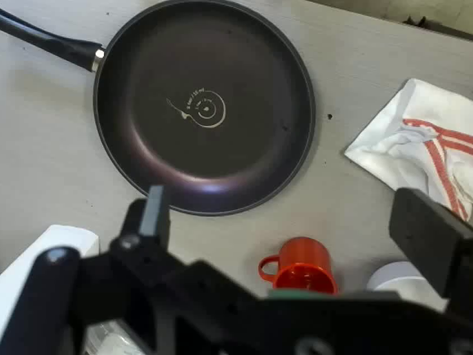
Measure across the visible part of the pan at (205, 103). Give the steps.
Real span ~ 25.8 cm
Edge pixels: (95, 122), (222, 0)
Apparent span = sqrt((222 - 95)**2 + (122 - 0)**2) = 176 px
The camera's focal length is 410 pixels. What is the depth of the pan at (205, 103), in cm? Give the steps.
Distance = focal length * real span / apparent span = 410 * 25.8 / 176 = 60.1 cm
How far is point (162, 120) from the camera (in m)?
0.640
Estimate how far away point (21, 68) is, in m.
0.671
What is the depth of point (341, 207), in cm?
63.0
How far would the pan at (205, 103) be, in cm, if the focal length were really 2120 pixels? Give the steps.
Distance = focal length * real span / apparent span = 2120 * 25.8 / 176 = 310.8 cm
